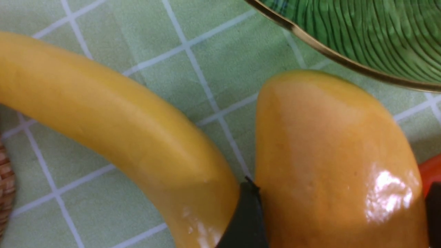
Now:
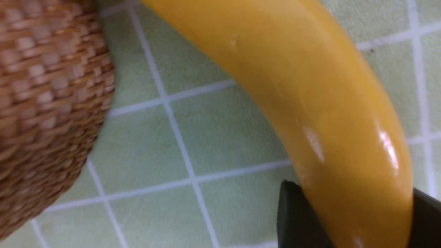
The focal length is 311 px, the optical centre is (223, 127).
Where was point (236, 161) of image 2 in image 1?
[120, 235]
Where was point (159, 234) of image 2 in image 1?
out of view
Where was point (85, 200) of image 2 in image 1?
out of view
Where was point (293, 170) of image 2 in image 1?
[166, 233]
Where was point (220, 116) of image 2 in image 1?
[102, 199]
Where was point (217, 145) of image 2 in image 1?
[102, 224]
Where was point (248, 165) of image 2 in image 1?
[130, 237]
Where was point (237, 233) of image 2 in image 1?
out of view
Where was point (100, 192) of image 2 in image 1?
out of view
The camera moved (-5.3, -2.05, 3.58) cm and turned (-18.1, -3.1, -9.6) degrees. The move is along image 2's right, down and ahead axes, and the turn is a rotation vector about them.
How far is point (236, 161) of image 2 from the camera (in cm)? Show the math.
Match in image 1: (120, 235)
Lens distortion: small
Corrected for the turn = (120, 235) rotated by (18.1, 3.1, 9.6) degrees = (135, 116)
Shift in x = 135 - 236 = -101 px
Pixels from centre = 135 - 223 = -88 px
Depth = (focal length * move right - pixels from centre * move ahead) / shift = (311 * (-5.3) - (-88) * 3.58) / (-101) = (-1648.3 - (-315.04)) / (-101) = -1333.26 / (-101) = 13.2 cm
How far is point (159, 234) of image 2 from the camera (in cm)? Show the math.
Match in image 1: out of view, so can't triangulate
Estimated depth ≈ 14.8 cm
